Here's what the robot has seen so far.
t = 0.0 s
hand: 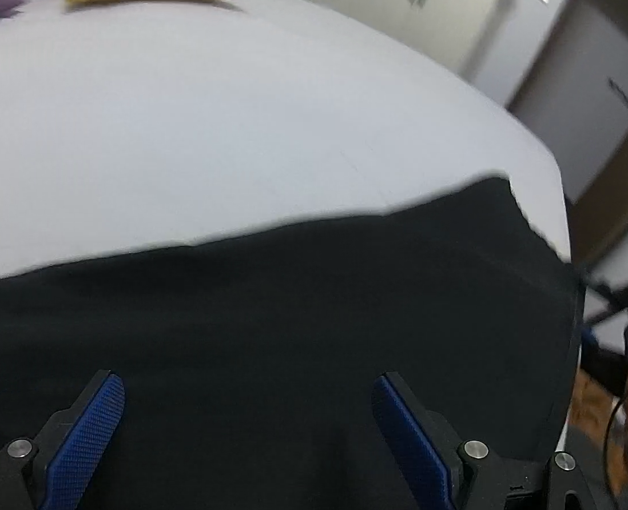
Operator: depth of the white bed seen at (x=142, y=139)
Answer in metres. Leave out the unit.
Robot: 0.310
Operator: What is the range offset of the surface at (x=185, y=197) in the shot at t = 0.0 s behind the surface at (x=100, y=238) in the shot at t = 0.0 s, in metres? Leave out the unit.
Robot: 0.058
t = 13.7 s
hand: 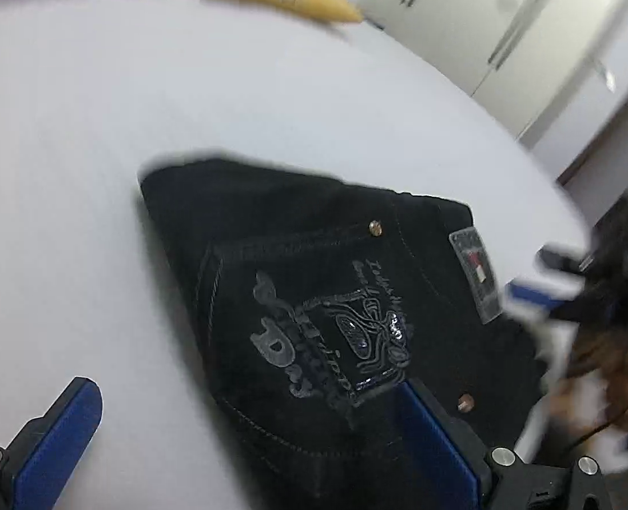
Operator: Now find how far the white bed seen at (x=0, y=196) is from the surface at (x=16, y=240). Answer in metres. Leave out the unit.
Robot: 0.047
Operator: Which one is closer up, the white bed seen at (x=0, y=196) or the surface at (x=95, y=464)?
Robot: surface at (x=95, y=464)
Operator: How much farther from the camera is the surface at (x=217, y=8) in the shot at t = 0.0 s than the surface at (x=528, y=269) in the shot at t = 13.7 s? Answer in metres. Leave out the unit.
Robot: 0.331
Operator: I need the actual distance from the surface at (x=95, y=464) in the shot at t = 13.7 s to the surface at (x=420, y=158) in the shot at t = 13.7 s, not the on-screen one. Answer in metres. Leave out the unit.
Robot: 0.521
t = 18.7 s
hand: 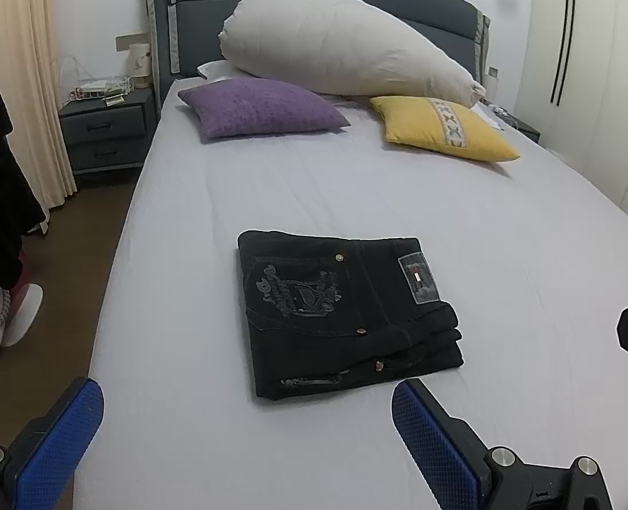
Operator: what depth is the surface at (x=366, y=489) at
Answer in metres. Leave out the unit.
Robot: 0.264
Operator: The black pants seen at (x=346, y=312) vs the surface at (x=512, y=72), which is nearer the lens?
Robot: black pants seen at (x=346, y=312)
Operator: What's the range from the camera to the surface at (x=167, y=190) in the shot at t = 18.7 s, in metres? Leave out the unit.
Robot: 0.620
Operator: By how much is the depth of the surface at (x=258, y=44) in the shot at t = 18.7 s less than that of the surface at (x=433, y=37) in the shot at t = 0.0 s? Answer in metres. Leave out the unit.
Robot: 0.917
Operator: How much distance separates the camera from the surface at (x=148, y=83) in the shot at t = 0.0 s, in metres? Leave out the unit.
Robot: 0.394
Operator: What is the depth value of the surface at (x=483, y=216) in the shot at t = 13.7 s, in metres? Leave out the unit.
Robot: 0.487
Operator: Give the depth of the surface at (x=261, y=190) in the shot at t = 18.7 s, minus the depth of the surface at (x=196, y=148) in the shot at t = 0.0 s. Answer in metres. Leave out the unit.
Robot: 0.327
